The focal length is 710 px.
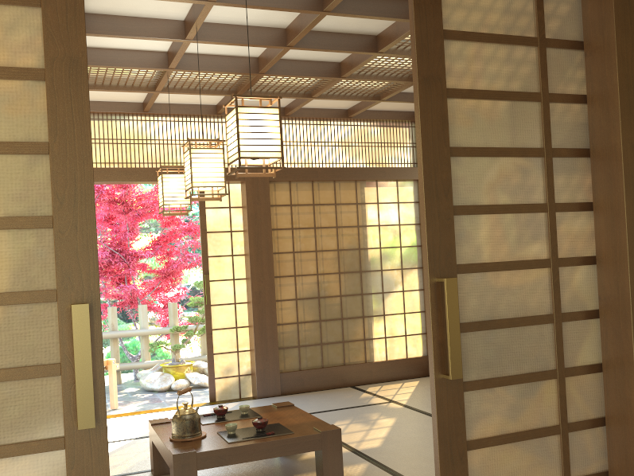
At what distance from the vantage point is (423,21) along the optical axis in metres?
2.14

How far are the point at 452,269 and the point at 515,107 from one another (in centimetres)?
57

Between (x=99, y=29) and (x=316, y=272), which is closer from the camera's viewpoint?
(x=99, y=29)

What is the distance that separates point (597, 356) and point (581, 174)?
2.00 ft

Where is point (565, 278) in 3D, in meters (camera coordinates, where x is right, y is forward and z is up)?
(0.82, 2.30, -0.13)

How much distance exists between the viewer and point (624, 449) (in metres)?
2.20

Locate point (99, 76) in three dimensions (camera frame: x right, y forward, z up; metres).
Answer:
(-1.81, 5.95, 1.34)

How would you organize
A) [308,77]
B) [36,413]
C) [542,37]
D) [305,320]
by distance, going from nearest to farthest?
[36,413] < [542,37] < [308,77] < [305,320]

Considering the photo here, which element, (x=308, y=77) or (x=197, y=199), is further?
(x=308, y=77)

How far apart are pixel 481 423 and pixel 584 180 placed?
879 millimetres

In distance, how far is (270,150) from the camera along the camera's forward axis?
338 centimetres

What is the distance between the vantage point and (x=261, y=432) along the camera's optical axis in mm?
4234

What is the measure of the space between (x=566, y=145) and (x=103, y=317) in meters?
9.30

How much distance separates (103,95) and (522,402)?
17.7 ft

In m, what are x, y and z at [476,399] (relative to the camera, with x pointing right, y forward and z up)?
(0.49, 2.15, -0.50)

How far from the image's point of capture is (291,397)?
7.11 metres

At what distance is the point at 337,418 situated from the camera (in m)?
6.04

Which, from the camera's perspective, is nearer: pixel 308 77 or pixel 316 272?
pixel 308 77

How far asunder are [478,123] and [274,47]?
315 cm

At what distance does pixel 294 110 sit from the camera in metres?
7.20

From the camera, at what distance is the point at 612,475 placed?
2.25 meters

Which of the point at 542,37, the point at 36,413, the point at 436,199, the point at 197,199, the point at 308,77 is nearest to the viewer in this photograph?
the point at 36,413

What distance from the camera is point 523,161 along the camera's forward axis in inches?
88.9
